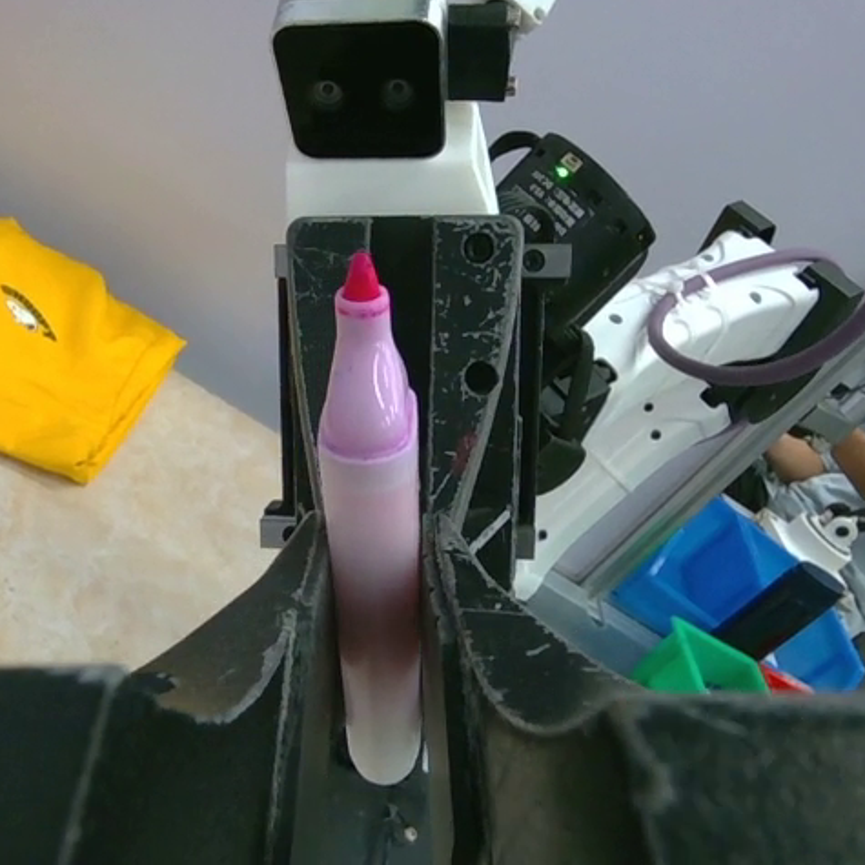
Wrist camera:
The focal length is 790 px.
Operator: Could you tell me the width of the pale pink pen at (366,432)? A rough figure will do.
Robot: 15 millimetres
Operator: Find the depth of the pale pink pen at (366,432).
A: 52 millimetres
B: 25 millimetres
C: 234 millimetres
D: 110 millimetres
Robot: D: 110 millimetres
